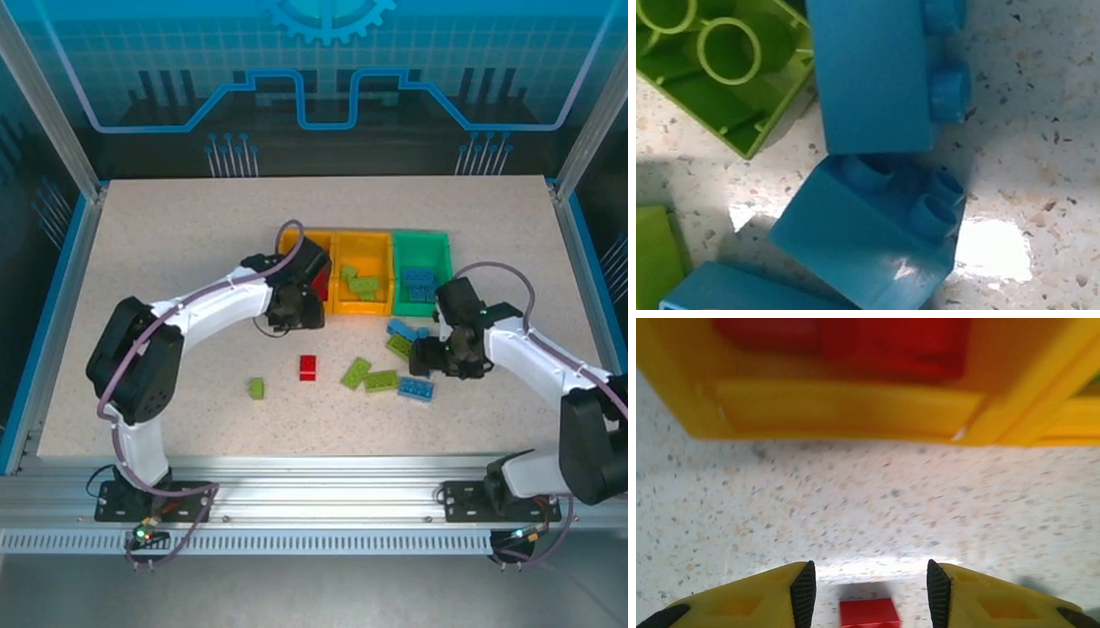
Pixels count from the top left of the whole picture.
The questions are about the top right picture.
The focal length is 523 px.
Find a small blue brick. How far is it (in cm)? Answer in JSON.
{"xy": [872, 237], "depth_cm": 9.7}
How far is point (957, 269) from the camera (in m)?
0.13
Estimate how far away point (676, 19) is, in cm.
10.7
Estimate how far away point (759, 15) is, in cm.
10.7
